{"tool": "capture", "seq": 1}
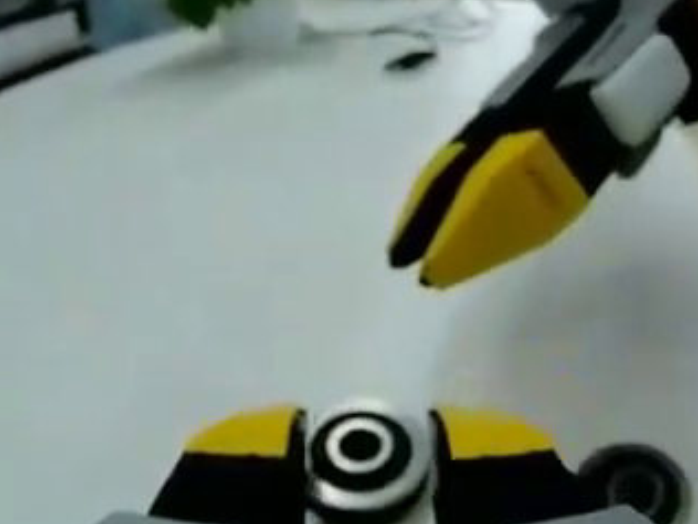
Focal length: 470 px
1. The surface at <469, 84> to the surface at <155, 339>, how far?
Just about 17.9 inches.
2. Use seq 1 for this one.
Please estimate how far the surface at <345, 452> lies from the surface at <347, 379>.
Just about 2.0 inches.
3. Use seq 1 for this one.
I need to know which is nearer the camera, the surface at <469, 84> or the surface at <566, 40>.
Should be the surface at <566, 40>.
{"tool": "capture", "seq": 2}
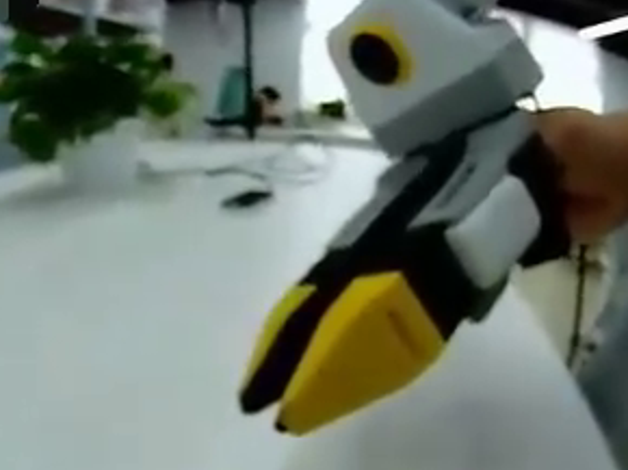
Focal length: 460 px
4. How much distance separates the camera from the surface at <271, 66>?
Close to 201.3 inches.
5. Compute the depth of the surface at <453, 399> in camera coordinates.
Estimated at 9.2 inches.
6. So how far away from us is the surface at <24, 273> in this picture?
Approximately 13.7 inches.
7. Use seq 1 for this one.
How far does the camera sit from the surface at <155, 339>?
The surface at <155, 339> sits about 8.1 inches away.
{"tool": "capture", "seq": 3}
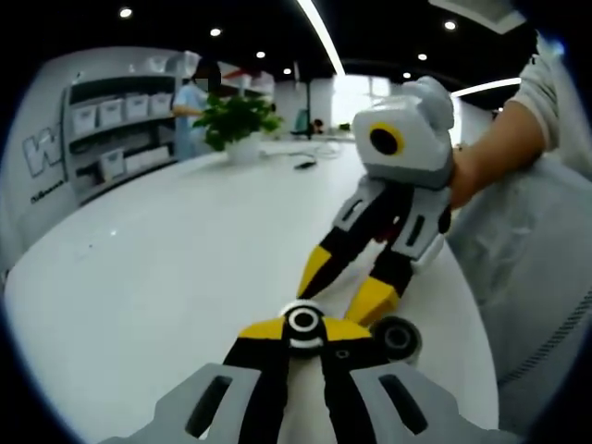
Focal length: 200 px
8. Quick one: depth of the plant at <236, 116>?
Depth: 23.7 inches.
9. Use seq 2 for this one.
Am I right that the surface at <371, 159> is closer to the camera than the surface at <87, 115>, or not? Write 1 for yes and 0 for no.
0
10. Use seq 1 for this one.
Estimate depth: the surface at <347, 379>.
Looks like 7.2 inches.
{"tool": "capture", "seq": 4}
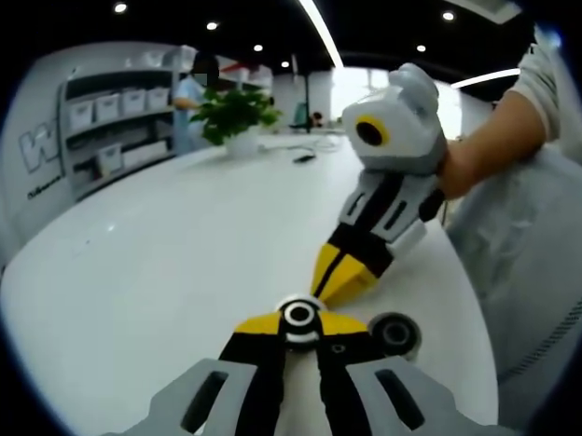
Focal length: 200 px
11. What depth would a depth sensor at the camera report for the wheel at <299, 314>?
Looks like 4.8 inches.
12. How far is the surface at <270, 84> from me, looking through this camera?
It's 153.9 inches away.
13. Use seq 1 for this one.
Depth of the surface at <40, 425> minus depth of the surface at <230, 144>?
Just about -9.3 inches.
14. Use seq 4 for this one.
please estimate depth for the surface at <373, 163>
It's 6.3 inches away.
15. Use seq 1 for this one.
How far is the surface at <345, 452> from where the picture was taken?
Around 5.3 inches.
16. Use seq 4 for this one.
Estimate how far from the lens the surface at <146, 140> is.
That's 80.0 inches.
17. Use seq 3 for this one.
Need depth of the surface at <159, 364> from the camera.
That's 3.6 inches.
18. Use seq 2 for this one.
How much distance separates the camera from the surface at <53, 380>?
Somewhere near 8.1 inches.
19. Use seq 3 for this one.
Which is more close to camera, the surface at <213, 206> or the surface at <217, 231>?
the surface at <217, 231>
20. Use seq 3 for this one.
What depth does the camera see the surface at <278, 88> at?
Depth: 170.5 inches.
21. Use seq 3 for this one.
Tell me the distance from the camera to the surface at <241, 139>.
Roughly 26.2 inches from the viewpoint.
